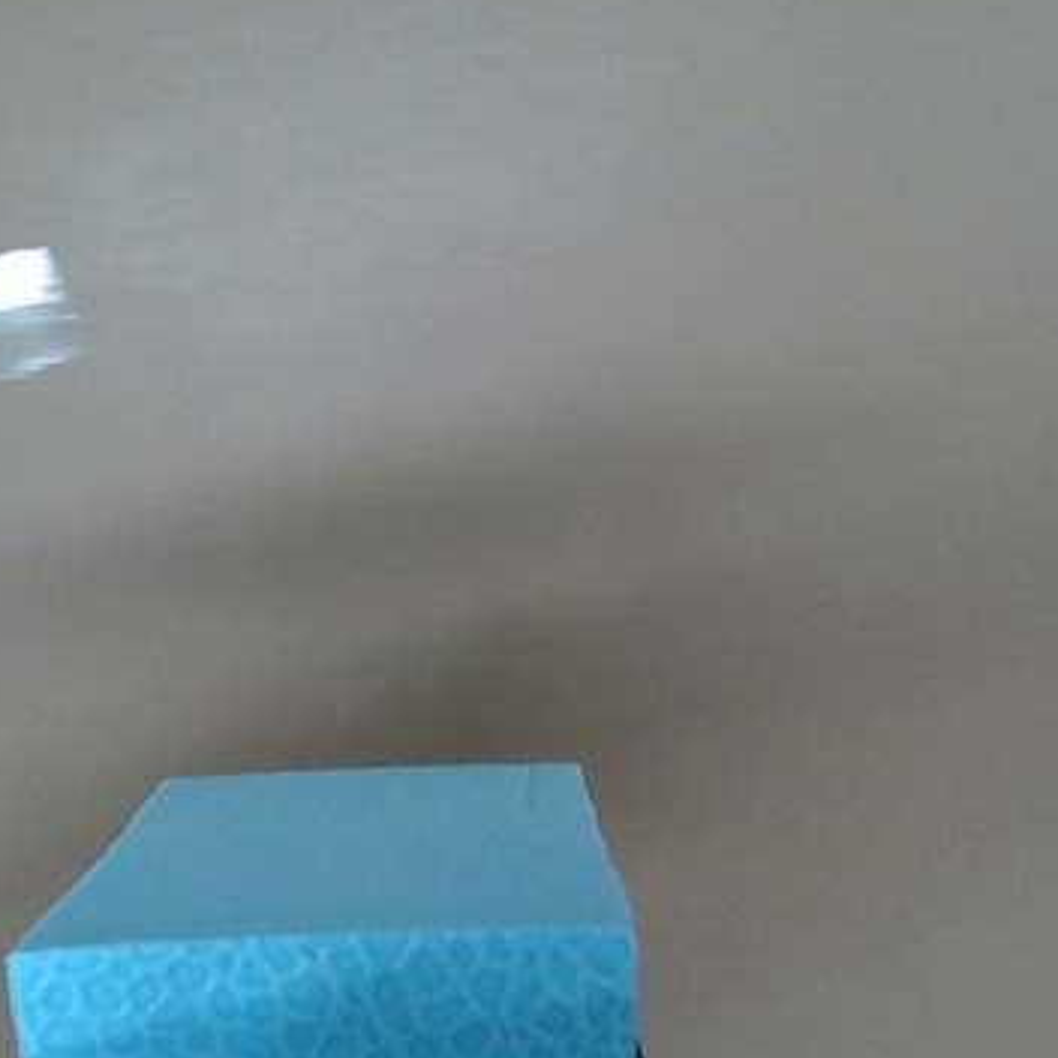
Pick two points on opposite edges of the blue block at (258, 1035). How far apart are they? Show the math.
Physical size ≈ 6.1 cm
Endpoints: (19, 1035), (635, 1035)
Apparent size = 635 − 19 = 616 px
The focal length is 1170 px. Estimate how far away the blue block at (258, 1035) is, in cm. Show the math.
Distance = focal length × physical size / apparent size = 1170 × 6.1 / 616 = 11.6 cm
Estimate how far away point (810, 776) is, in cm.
36.1
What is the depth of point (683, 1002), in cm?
37.5
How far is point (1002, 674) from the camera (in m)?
0.358
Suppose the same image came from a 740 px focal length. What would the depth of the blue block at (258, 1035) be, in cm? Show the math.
Distance = focal length × physical size / apparent size = 740 × 6.1 / 616 = 7.3 cm
